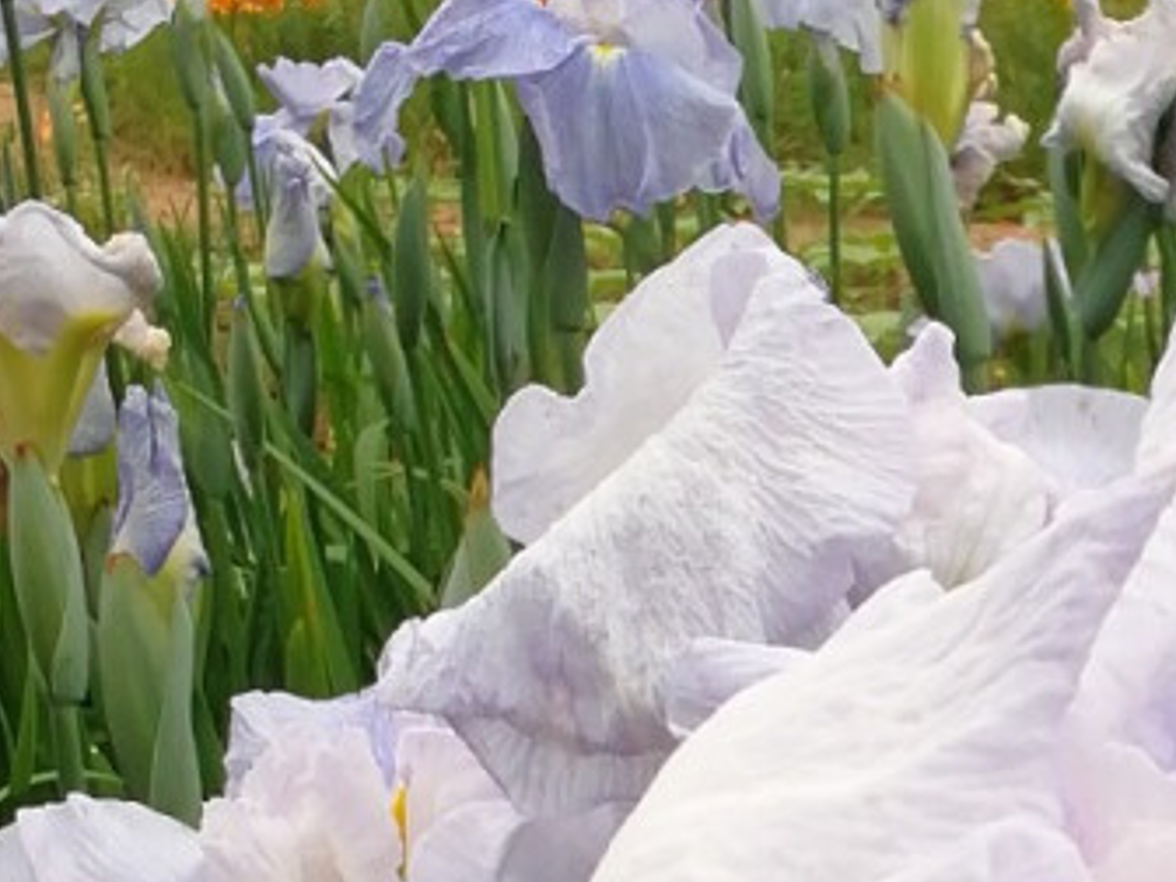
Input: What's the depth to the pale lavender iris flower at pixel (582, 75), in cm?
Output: The pale lavender iris flower at pixel (582, 75) sits about 116.4 cm away.
